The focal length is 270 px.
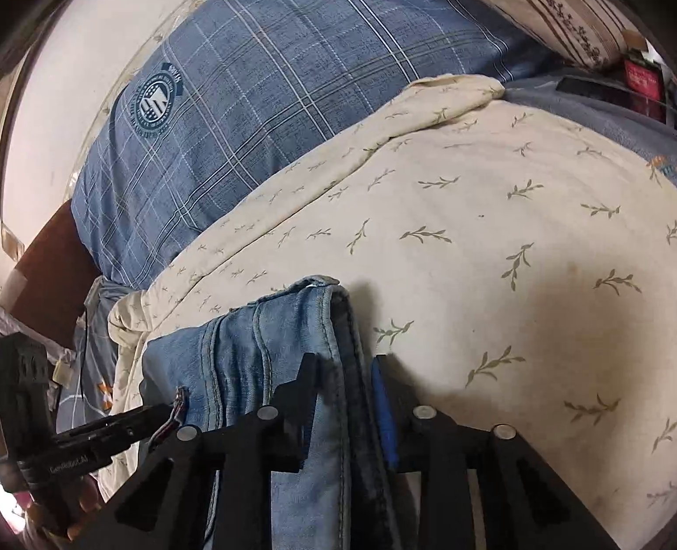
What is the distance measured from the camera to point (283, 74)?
1.049ft

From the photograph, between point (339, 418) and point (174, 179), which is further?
point (174, 179)

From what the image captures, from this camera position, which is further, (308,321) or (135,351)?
(135,351)

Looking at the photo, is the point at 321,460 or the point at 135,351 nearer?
the point at 321,460

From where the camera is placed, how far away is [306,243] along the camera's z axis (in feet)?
0.691

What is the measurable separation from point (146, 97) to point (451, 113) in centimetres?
52.6

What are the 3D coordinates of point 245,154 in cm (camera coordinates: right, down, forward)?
(-15.0, -19.5, 38.7)

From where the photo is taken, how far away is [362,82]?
32.2 centimetres

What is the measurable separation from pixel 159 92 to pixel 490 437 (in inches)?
23.93

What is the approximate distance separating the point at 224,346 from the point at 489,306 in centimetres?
14.0

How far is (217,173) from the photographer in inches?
15.89

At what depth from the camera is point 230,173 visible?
1.324ft

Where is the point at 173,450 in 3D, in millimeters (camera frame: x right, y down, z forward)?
(-46, 48, 53)

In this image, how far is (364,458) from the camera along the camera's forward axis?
0.093 m

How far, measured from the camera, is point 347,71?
0.314 meters

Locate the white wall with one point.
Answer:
(73, 78)

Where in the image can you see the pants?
(266, 342)

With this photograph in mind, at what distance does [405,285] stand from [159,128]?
516mm

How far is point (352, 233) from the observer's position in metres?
0.183
